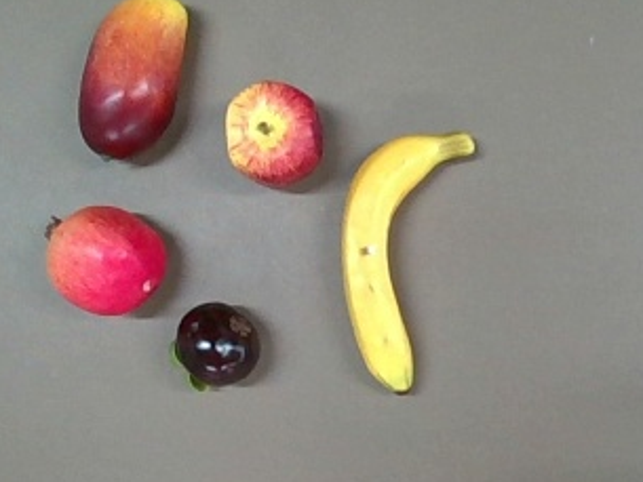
Does the point at (429, 238) fall at a range of less than 1 metre from the camera?
[A] Yes
[B] No
=> A
the point at (114, 41) further than 1 metre from cam
[A] Yes
[B] No
=> B
Could you estimate how far the banana seen at (380, 257) is from the camera?
[A] 0.375 metres
[B] 0.581 metres
=> B
Quick one: depth of the apple seen at (275, 133)?
[A] 1.081 metres
[B] 0.566 metres
=> B
Say the depth of the fruits seen at (218, 344).
[A] 0.299 metres
[B] 0.577 metres
[C] 1.116 metres
=> B
What's the z-distance of the point at (445, 403) from the camera?
[A] 1.160 metres
[B] 0.602 metres
=> B
